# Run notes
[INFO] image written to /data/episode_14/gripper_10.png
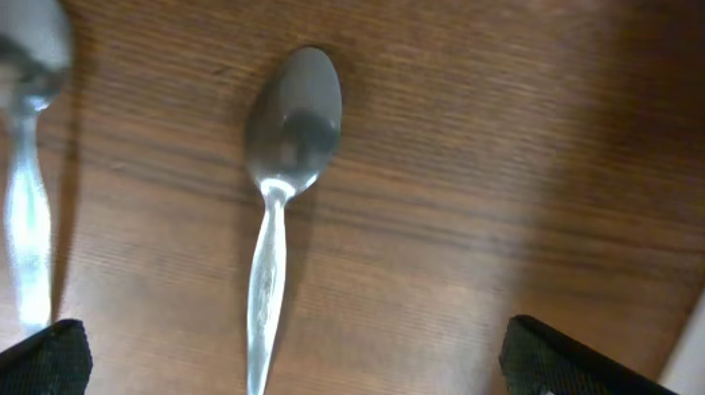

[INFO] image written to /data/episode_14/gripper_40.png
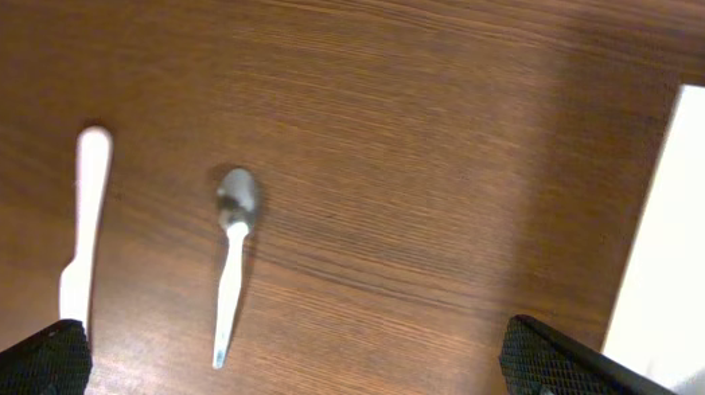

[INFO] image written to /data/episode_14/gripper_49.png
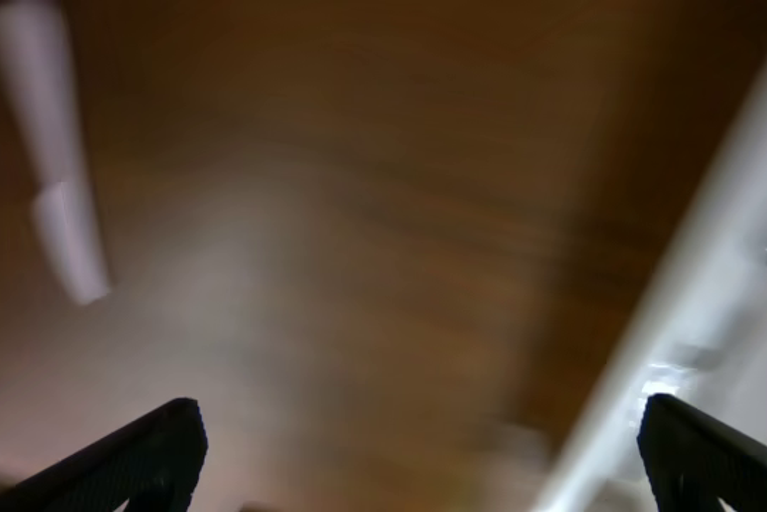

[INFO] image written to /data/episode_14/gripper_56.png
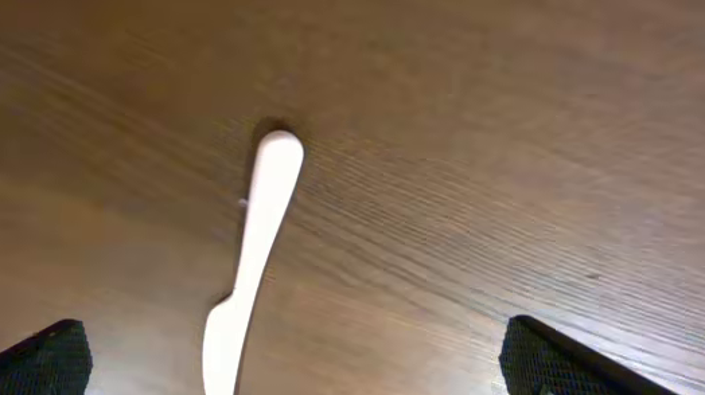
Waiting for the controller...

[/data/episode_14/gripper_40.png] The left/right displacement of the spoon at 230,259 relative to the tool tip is 4.5 cm to the left.
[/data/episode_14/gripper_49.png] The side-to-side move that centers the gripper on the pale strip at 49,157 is 21.6 cm to the left.
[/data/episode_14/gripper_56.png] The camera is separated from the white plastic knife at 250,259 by 24.0 cm.
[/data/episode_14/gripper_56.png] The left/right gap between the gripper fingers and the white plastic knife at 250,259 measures 2.6 cm to the left.
